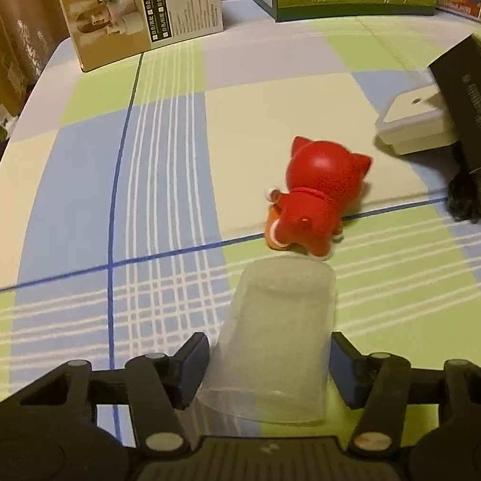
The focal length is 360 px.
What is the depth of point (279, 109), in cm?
28.3
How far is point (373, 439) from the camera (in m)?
0.061
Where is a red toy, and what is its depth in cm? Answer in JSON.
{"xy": [324, 175], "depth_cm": 19.1}
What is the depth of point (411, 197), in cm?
22.9
